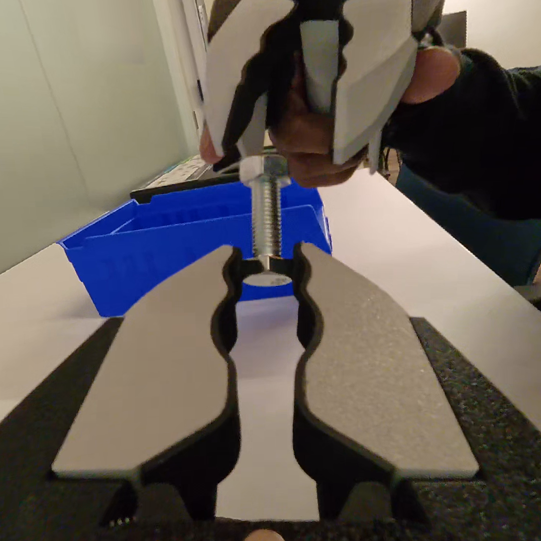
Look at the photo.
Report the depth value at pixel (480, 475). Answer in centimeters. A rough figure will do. That's 6 cm.
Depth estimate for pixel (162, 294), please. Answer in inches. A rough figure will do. Depth: 4 in.
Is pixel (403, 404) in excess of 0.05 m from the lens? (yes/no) yes
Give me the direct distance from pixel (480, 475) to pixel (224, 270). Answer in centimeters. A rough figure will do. Just about 8 cm.
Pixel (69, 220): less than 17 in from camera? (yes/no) no
